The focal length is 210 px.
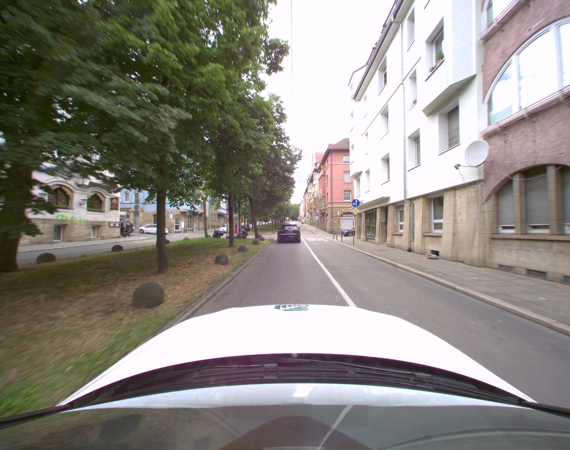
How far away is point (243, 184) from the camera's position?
15701 mm

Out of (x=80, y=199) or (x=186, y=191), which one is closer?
(x=186, y=191)

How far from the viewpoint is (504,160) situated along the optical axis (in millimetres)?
6572

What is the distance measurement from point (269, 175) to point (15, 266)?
34.0ft

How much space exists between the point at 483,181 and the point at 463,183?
0.71m

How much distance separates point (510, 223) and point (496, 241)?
2.14 ft

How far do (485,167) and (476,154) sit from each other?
0.62 metres

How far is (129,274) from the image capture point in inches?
221

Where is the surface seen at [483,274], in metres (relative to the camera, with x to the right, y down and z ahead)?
(5.65, 1.45, 6.20)

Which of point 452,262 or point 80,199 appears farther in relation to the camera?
point 80,199

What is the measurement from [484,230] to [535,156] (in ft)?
8.40

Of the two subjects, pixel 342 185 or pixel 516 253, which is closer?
pixel 516 253

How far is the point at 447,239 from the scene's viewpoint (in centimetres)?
880

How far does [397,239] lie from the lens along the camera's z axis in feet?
43.5

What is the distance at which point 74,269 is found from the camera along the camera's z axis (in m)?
6.38

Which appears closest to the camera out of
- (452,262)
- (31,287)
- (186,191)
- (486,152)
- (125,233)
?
(31,287)

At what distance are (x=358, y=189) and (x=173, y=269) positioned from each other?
18521mm

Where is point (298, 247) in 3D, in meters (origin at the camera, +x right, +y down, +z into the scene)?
(0.60, 1.57, 14.17)

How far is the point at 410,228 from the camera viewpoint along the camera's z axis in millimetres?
11770

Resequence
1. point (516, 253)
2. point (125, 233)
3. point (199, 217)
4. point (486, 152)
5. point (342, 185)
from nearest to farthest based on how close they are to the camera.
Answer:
point (516, 253) → point (486, 152) → point (125, 233) → point (342, 185) → point (199, 217)

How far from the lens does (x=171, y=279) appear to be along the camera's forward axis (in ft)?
17.4

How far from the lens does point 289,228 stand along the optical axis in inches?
681

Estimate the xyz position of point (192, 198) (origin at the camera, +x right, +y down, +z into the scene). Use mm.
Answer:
(-6889, -1763, 15289)
